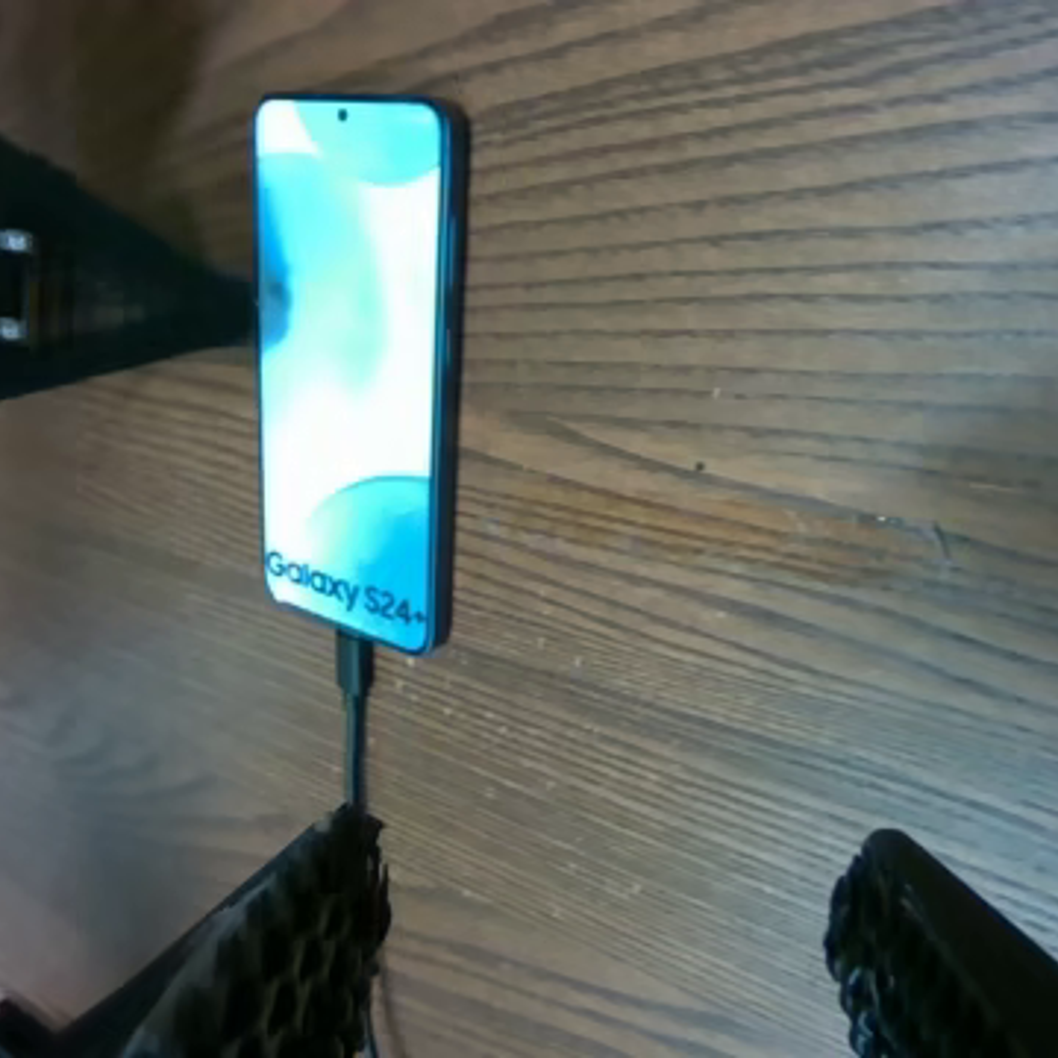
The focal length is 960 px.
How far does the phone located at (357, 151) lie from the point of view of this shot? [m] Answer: 0.259 m, roughly.
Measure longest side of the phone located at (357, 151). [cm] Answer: 15.5 cm, roughly.
